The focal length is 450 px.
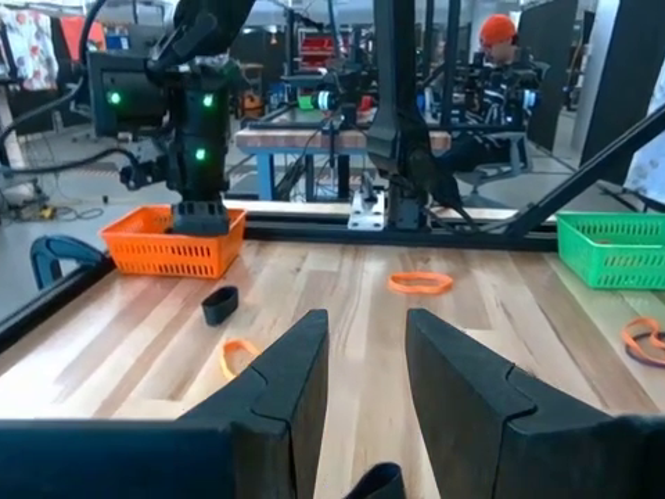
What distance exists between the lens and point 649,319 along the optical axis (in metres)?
0.434

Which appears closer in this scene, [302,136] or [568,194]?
[568,194]

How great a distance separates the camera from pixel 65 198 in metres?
3.887

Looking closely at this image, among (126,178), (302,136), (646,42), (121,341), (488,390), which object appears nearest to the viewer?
(488,390)

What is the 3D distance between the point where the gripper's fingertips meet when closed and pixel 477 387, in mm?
44

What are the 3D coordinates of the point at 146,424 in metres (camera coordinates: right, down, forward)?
(-0.015, 0.014, 0.035)

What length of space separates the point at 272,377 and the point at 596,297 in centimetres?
51.0

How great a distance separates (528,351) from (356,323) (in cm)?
15.7

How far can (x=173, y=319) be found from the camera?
0.446 m

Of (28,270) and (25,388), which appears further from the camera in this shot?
(28,270)

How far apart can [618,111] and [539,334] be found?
3.684 metres

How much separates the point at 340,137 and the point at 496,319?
1277 millimetres

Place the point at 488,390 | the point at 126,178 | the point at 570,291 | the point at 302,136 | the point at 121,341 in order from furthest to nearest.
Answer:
the point at 302,136, the point at 570,291, the point at 126,178, the point at 121,341, the point at 488,390

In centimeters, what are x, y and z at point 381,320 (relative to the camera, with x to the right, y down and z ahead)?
(4.9, 7.1, 44.6)

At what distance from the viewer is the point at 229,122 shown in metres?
0.461

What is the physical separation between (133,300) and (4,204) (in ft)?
13.352

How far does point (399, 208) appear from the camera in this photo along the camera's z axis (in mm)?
613

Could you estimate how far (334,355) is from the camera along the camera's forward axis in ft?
1.286

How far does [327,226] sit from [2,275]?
106.04 inches

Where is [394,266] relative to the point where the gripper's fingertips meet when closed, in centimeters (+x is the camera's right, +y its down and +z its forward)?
(6.7, 0.2, 45.1)

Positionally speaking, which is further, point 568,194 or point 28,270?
point 28,270

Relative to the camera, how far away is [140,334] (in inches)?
16.64

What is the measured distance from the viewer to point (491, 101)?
1849mm

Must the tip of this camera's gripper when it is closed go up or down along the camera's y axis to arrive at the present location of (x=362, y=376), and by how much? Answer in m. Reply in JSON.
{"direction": "down", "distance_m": 0.083}

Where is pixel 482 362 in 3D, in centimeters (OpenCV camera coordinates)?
(2.6, 1.9, 7.6)

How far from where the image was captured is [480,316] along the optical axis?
17.72 inches

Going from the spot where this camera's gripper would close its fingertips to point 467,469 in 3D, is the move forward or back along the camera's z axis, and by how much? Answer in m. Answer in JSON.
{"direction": "back", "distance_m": 0.038}
